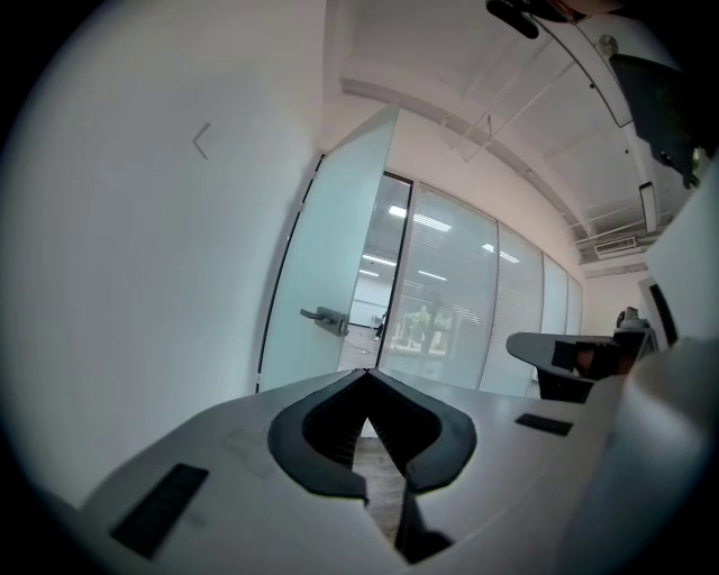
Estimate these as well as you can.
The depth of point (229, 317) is 76.8 cm.
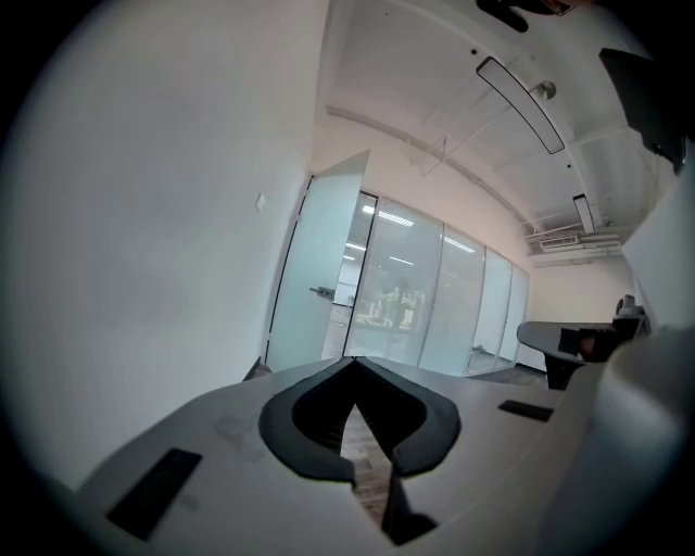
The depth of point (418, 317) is 209.6 cm.
